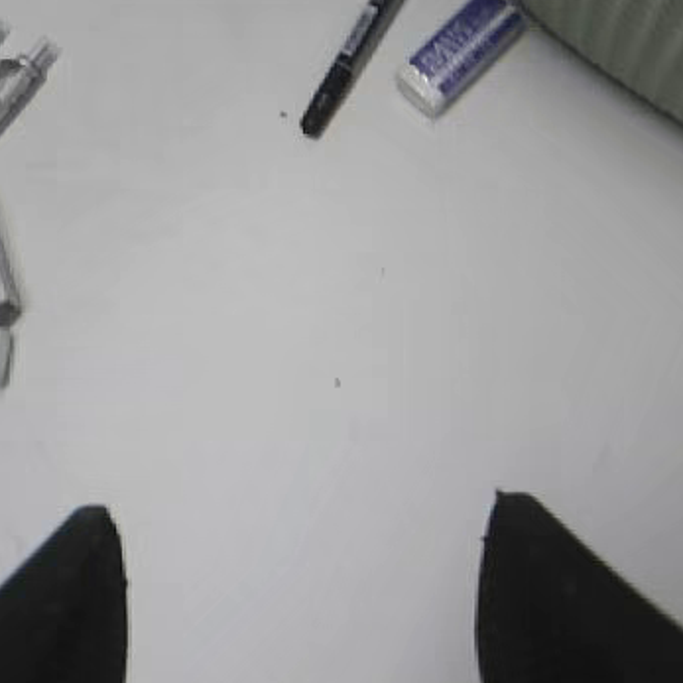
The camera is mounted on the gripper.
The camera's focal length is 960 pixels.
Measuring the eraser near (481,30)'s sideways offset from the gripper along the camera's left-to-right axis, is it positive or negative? positive
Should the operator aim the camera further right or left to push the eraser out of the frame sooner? left
